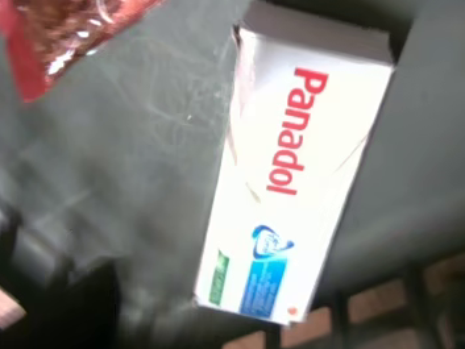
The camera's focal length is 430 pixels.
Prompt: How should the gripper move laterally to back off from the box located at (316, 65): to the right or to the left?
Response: left

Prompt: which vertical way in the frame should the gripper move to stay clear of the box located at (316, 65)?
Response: down

